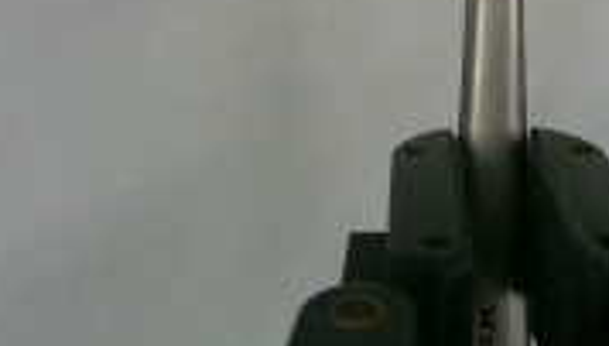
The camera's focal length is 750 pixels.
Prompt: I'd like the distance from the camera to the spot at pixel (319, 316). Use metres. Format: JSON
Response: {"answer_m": 0.070}

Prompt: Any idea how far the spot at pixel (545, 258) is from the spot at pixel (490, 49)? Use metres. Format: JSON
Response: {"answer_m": 0.025}

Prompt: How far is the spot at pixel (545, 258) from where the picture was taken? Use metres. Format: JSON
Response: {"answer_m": 0.083}

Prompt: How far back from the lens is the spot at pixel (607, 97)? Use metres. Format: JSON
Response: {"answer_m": 0.143}

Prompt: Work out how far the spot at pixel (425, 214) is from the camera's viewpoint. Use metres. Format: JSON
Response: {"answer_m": 0.080}

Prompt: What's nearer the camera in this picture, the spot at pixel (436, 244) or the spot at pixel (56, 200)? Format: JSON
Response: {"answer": "spot at pixel (436, 244)"}

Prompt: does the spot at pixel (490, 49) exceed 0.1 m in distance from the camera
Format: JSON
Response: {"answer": false}

